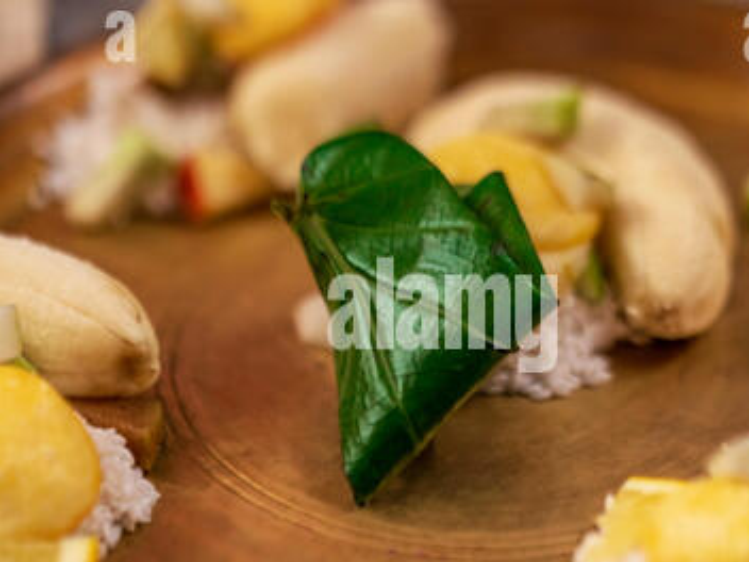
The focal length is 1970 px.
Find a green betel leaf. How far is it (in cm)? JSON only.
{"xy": [409, 290], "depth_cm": 48.5}
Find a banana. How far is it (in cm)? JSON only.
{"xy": [647, 196], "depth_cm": 55.4}
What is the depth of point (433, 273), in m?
0.485
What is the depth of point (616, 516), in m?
0.460
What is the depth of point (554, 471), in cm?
49.2
